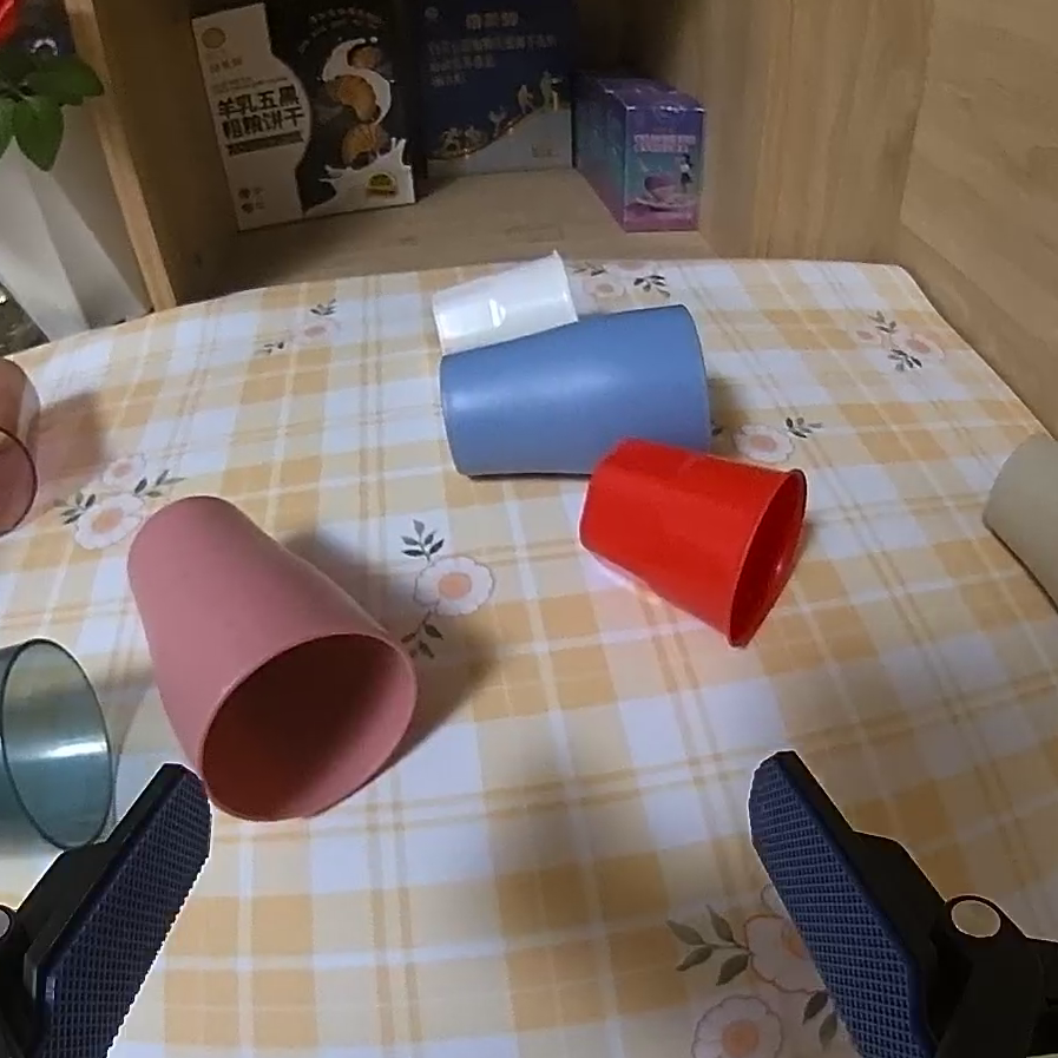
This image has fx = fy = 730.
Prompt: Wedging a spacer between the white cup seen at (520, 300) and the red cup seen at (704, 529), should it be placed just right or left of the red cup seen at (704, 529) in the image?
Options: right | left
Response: left

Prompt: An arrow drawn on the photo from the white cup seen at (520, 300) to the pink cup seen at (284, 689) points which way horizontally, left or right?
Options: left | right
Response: left

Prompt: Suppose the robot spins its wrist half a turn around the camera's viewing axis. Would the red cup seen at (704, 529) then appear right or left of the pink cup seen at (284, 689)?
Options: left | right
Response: left

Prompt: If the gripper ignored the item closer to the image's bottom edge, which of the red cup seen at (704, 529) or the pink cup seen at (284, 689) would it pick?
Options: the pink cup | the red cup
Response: the red cup

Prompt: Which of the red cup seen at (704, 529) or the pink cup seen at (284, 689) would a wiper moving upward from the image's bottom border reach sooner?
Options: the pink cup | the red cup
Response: the pink cup

